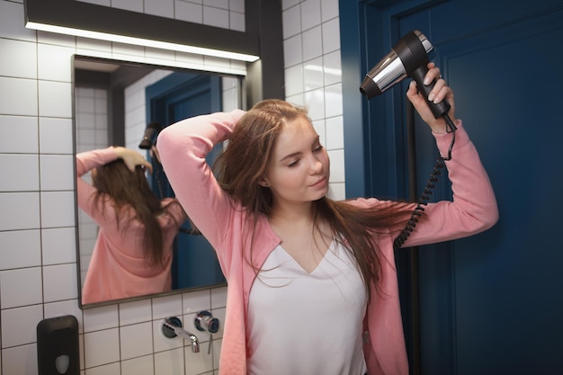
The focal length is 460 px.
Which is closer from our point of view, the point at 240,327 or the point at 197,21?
the point at 240,327

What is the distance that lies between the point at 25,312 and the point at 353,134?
1.23 metres

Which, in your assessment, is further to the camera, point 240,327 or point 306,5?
point 306,5

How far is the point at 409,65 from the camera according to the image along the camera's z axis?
3.83ft

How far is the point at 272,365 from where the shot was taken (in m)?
1.21

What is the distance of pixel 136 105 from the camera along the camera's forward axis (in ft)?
5.59

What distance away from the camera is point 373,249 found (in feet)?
4.23

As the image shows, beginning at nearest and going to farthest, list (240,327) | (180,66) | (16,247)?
(240,327)
(16,247)
(180,66)

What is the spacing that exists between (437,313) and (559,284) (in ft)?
1.32

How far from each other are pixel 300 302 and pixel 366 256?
0.74 ft

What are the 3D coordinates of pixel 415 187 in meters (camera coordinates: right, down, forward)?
(0.46, 0.00, 1.60)

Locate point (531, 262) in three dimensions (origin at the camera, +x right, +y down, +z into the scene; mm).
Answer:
(713, 213, 1318)

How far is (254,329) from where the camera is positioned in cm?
122

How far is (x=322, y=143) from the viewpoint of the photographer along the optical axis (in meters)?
1.79

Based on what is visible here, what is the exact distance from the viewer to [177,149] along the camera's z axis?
3.87 feet

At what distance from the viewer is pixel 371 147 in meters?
1.58

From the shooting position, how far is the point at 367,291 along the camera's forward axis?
128 cm

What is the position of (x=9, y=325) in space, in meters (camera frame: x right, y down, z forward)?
(-0.86, 0.44, 1.46)

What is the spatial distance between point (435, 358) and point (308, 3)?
1.39 m

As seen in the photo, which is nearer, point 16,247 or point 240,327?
point 240,327

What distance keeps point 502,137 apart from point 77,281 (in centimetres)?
143

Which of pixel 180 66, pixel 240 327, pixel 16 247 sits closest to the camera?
pixel 240 327

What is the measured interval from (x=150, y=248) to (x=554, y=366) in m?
1.36
